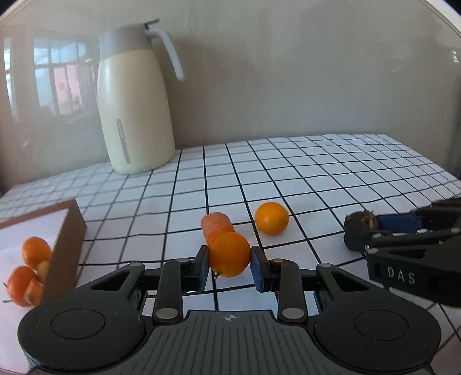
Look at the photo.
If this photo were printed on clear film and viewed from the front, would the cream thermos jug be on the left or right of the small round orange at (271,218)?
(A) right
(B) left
B
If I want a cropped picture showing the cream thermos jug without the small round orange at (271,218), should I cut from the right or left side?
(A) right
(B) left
A
